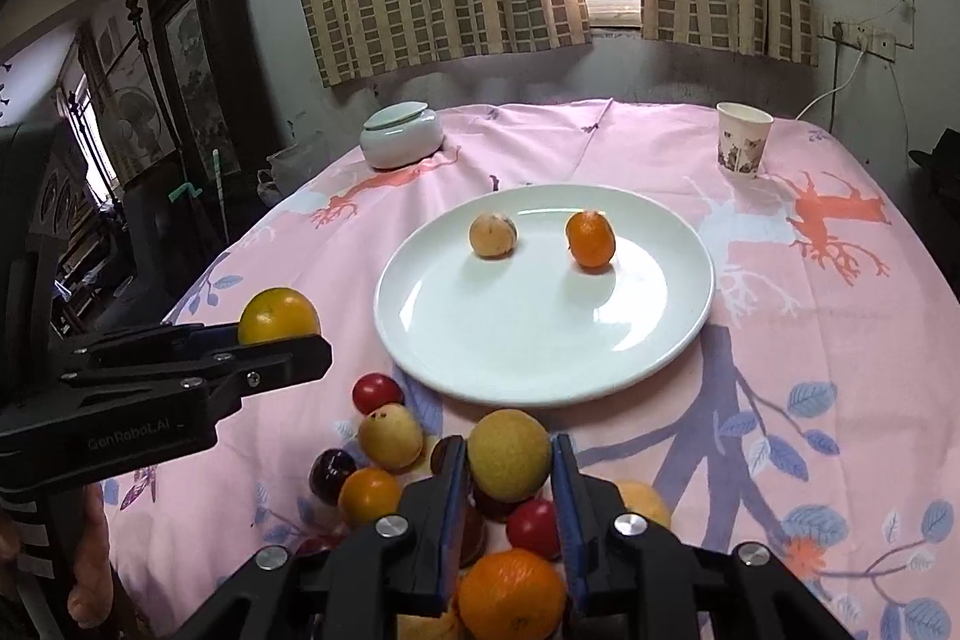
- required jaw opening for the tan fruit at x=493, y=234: 4.2 centimetres
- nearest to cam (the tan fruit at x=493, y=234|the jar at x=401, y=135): The tan fruit
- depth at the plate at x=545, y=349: 27.8 centimetres
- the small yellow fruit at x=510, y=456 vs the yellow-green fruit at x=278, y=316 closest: The small yellow fruit
